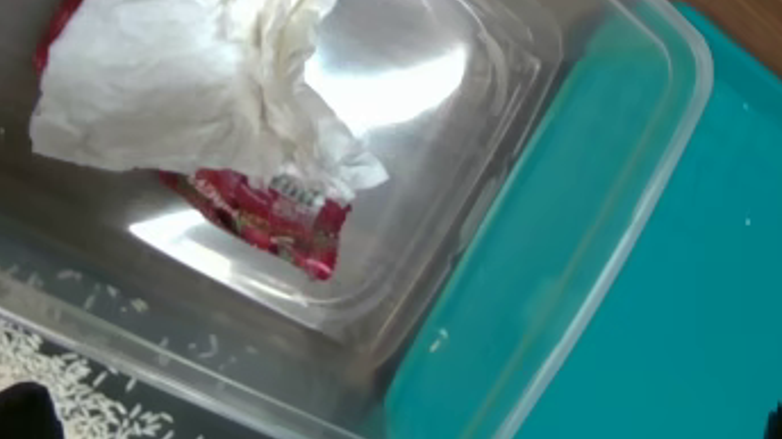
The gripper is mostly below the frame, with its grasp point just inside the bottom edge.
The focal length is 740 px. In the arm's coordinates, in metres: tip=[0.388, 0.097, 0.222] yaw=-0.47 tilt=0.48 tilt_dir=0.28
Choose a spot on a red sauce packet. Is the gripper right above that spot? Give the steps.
Red sauce packet: at (280, 217)
Going straight down, the gripper lands at: (234, 190)
Offset right in the image ≈ 0.017 m
Offset up in the image ≈ -0.012 m
Image right, in the arm's axes = (cos(yaw), sin(yaw)) = (cos(-0.47), sin(-0.47)) = (0.892, -0.453)
Image up, in the arm's axes = (-sin(yaw), cos(yaw)) = (0.453, 0.892)
Move = offset right * image right + offset up * image up = 0.017 * (0.892, -0.453) + (-0.012) * (0.453, 0.892) = (0.010, -0.018) m
New position = tip + move = (0.388, 0.097) + (0.010, -0.018) = (0.398, 0.079) m
Length of the move = sqrt(0.010^2 + (-0.018)^2) = 0.021 m
Lined up (within 0.02 m)? 0.021 >= 0.02, so no
